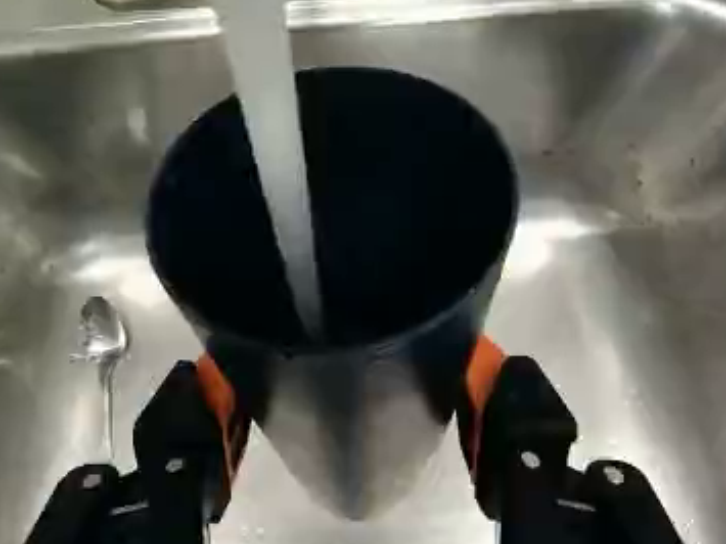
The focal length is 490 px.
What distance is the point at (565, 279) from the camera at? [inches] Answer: Roughly 17 in from the viewpoint.
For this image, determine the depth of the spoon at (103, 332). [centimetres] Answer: Its depth is about 40 cm.
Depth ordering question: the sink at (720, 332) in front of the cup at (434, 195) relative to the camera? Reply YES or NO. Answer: NO
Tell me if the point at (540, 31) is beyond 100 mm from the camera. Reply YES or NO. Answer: YES
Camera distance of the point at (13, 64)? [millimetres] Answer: Roughly 270 mm from the viewpoint.
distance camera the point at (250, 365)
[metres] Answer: Its depth is about 0.09 m.
